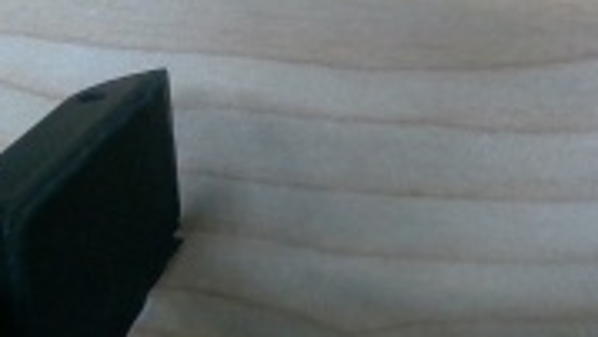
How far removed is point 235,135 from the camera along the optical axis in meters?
0.110

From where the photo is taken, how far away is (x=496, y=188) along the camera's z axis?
0.102 metres

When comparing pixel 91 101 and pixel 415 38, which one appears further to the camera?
pixel 415 38

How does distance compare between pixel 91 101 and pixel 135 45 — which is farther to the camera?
pixel 135 45

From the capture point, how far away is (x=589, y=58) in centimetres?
10.7

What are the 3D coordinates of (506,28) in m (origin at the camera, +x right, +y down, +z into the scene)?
(0.033, -0.022, 0.111)

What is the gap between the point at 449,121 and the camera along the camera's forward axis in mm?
107

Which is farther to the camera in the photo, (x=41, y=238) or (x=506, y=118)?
(x=506, y=118)

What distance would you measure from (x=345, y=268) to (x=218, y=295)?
0.017 metres

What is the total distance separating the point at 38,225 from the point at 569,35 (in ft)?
0.269

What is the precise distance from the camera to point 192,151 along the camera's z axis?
0.362 feet

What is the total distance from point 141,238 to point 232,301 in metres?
0.023

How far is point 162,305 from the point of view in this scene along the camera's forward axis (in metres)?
0.103

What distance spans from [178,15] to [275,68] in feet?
0.063

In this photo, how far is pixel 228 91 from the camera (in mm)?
113

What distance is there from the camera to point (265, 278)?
0.103 m

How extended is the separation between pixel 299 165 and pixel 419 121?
1.9 centimetres

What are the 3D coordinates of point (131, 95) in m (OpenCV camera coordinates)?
(-0.018, -0.008, 0.082)

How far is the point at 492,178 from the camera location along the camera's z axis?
0.103 meters

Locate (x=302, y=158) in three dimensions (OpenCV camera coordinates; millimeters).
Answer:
(1, -2, 108)

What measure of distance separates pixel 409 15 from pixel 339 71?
15mm
